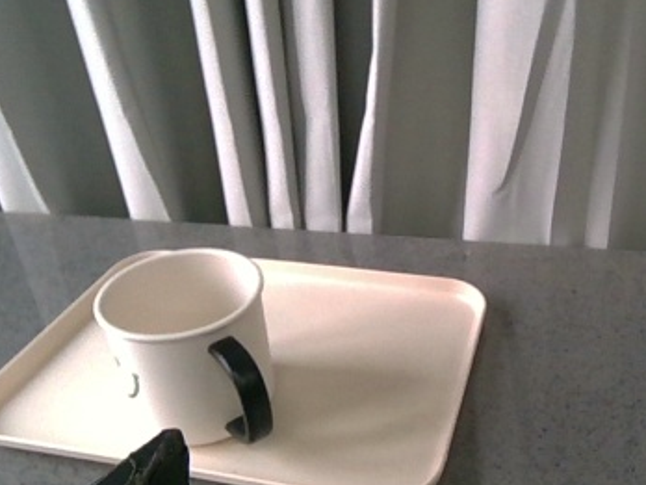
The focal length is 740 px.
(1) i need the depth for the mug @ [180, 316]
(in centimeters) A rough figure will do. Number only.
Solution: 46
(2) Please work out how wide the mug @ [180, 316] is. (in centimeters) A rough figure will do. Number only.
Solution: 8
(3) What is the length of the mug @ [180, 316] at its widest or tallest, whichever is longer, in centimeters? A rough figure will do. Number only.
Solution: 12
